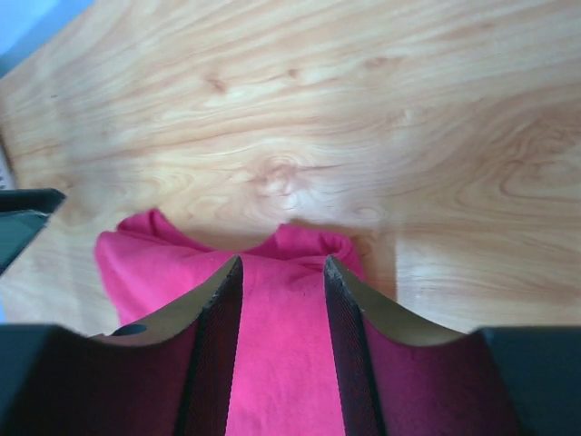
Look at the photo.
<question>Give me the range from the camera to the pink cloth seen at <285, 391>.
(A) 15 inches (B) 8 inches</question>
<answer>(B)</answer>
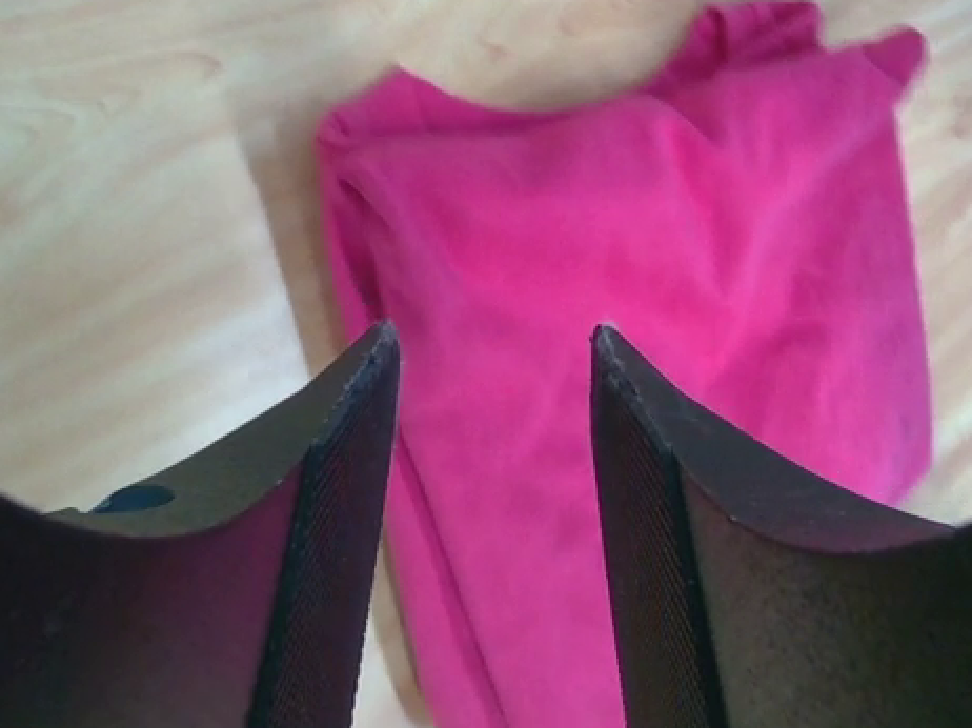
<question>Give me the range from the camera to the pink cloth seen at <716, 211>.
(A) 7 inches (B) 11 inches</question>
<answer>(B)</answer>
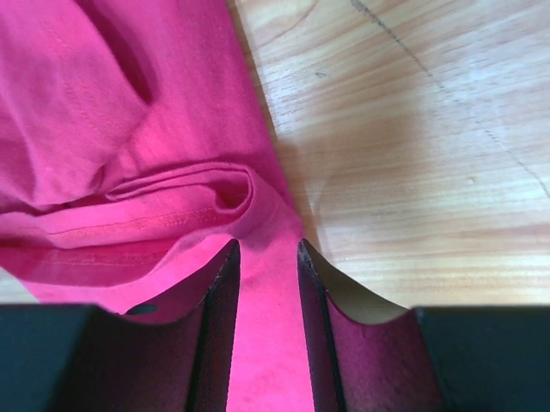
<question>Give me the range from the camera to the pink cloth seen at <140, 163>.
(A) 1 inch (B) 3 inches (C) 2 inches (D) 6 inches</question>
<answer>(D)</answer>
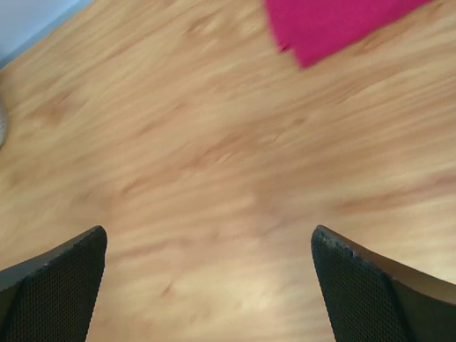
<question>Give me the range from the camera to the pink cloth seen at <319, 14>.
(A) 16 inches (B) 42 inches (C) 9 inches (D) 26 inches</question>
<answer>(A)</answer>
